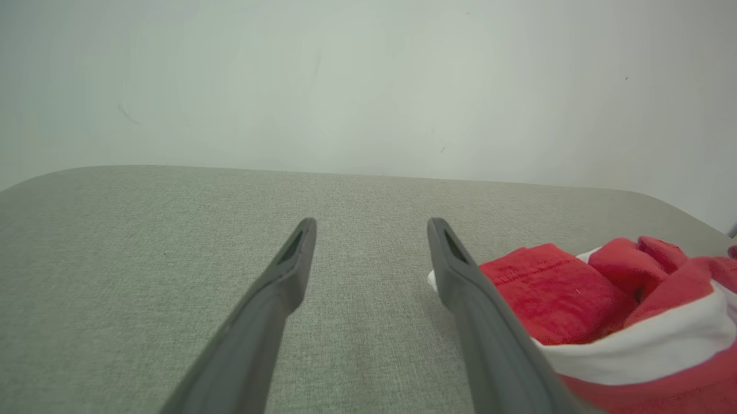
<question>Is the spot at pixel [624, 80] in front of the spot at pixel [634, 216], as seen from the camera? Write 1 for yes and 0 for no.</question>
<answer>0</answer>
<question>Measure the spot at pixel [634, 216] to the spot at pixel [624, 80], straight line. I need it in cm. Leave out the unit.</question>
<answer>35.9</answer>
<question>The spot at pixel [60, 388] is it farther from camera than the spot at pixel [269, 177]? Write 1 for yes and 0 for no.</question>
<answer>0</answer>
<question>From where the camera stands, is the spot at pixel [91, 310] or the spot at pixel [120, 176] closer?</question>
<answer>spot at pixel [91, 310]</answer>
<question>what is distance of the spot at pixel [346, 343] to the camera
I need it in cm. Leave out the unit.</question>
<answer>16.5</answer>
<question>Work out how far the spot at pixel [60, 388] is from the spot at pixel [346, 343]. I need it in cm. Leave out the unit.</question>
<answer>14.3</answer>
